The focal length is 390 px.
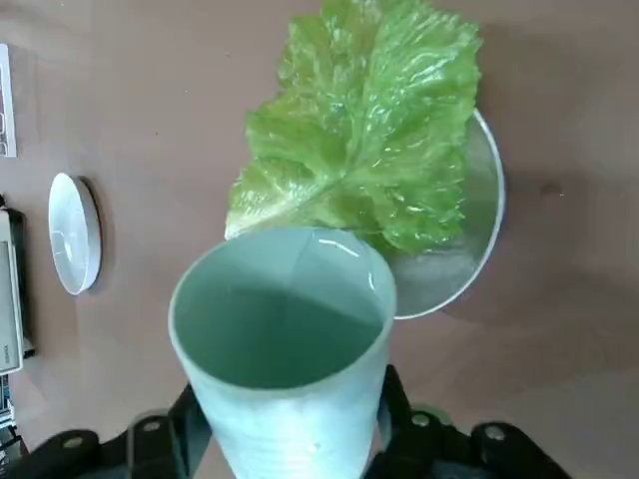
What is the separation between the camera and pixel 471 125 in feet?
0.511

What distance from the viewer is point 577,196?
0.570 ft

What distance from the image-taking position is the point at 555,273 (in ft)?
0.598

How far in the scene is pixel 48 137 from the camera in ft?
2.142

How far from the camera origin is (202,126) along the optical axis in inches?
14.05

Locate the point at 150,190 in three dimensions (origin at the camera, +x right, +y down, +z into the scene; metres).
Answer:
(-0.192, -0.058, 0.434)

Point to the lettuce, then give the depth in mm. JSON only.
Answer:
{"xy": [365, 130], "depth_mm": 180}

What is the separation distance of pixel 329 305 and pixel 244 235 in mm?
40

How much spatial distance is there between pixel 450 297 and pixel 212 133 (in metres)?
0.266

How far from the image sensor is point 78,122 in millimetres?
558

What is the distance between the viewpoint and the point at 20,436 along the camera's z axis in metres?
1.065

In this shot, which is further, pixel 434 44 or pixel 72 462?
pixel 434 44

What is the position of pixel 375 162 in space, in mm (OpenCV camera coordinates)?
(26, -37, 182)

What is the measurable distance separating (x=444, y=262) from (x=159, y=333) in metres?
0.385

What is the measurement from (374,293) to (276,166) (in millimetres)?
105

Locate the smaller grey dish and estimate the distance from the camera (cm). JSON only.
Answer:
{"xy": [462, 266], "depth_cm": 16.7}

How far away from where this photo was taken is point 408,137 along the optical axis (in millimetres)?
168

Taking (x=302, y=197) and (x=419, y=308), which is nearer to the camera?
(x=419, y=308)
